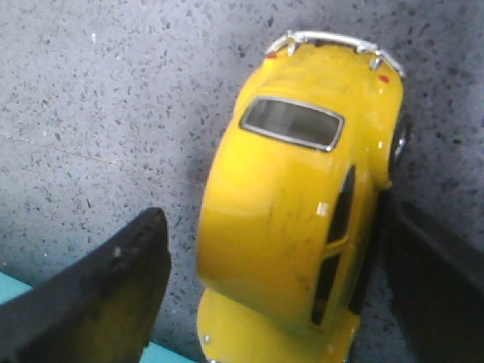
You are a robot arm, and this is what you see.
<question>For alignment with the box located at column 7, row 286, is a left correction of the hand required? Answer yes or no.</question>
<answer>yes</answer>
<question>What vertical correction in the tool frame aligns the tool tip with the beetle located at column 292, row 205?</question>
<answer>up 0.021 m</answer>
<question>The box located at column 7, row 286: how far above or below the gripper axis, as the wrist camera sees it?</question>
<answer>down 0.065 m</answer>
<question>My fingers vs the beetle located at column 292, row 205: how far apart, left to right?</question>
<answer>right 0.005 m</answer>
